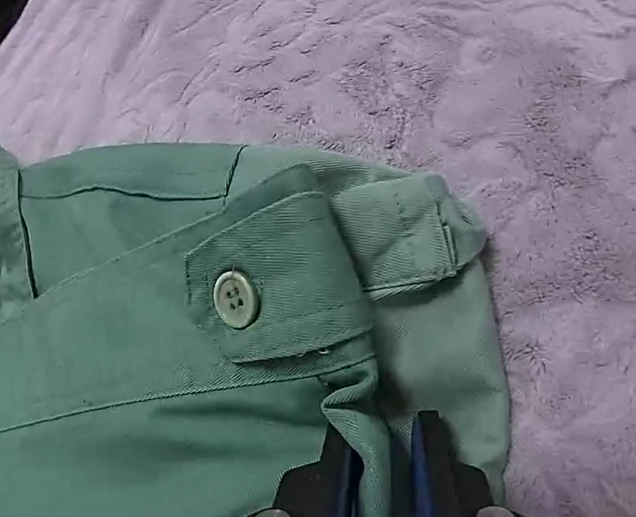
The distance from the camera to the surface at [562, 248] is 11 centimeters.
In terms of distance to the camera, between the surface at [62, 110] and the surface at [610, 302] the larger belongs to the surface at [62, 110].
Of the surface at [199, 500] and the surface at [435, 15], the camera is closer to the surface at [199, 500].
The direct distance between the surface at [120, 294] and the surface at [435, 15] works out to 14 centimeters.
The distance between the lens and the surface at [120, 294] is 14 centimeters.
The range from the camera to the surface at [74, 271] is 17 centimeters.
